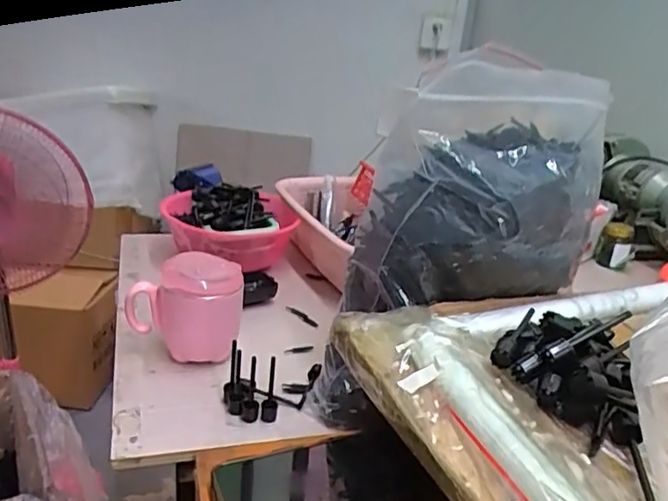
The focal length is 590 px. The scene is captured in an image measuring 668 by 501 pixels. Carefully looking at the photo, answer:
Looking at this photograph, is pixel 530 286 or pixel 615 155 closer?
pixel 530 286

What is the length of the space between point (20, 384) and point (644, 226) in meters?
1.04

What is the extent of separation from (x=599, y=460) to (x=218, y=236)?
53.3cm

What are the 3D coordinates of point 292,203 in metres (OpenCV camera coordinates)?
(-0.062, -0.069, 0.870)

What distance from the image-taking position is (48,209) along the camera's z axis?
3.373 ft

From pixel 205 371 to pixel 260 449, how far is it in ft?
0.44

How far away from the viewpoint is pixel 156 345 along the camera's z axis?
622 mm

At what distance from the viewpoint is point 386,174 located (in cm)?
51.6

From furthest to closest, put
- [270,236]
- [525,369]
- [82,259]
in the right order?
[82,259]
[270,236]
[525,369]

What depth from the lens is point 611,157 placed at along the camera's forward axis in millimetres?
1092

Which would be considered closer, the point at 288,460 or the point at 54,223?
the point at 288,460

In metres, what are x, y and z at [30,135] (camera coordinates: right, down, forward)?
(-0.471, -0.178, 0.915)

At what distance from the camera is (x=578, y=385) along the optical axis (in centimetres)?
32.9

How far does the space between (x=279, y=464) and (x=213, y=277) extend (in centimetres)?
20.8

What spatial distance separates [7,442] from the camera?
100.4 cm

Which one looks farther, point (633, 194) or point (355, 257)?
point (633, 194)

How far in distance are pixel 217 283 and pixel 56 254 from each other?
0.66 m

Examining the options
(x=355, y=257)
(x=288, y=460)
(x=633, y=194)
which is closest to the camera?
(x=355, y=257)

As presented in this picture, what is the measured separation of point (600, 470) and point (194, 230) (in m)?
0.55

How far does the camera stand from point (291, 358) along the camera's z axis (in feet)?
2.08

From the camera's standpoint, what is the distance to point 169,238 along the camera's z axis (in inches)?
34.12

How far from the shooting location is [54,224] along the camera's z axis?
1.04 m

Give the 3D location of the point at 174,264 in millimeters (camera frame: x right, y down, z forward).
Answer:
(-159, 14, 589)
